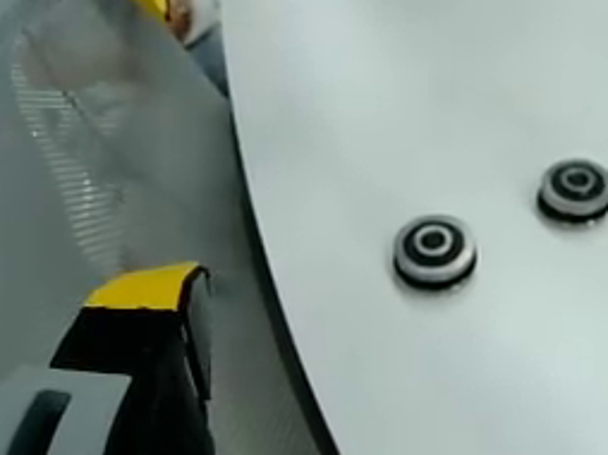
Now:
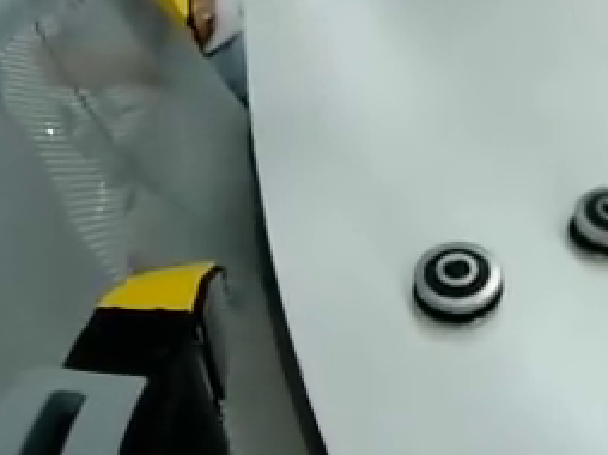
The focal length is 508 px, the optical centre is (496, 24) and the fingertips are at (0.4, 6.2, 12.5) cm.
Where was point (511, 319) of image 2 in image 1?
[484, 286]
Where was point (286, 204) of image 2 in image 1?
[270, 189]
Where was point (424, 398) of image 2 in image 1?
[409, 362]
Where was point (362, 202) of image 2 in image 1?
[342, 181]
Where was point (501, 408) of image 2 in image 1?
[480, 369]
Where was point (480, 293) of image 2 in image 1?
[456, 262]
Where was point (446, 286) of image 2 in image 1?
[423, 256]
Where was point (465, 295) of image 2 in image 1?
[441, 265]
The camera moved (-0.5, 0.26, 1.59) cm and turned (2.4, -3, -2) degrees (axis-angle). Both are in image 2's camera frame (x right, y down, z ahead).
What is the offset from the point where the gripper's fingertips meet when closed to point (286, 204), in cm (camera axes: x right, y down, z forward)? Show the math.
Match in image 1: (270, 189)
Lens distortion: too large to triangulate
Estimated depth ~ 27.2 cm
Right of the camera ~ -12.6 cm
Down from the camera ~ 10.8 cm
Offset = (right, down, depth) - fingertips = (-12.6, 10.8, 27.2) - (0.4, 6.2, 12.5) = (-13.0, 4.6, 14.7) cm
Between the fingers? no
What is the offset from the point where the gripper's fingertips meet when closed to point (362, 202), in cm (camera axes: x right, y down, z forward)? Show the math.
Match in image 1: (342, 181)
Lens distortion: too large to triangulate
Estimated depth ~ 27.8 cm
Right of the camera ~ -7.9 cm
Down from the camera ~ 10.5 cm
Offset = (right, down, depth) - fingertips = (-7.9, 10.5, 27.8) - (0.4, 6.2, 12.5) = (-8.3, 4.3, 15.3) cm
Between the fingers? no
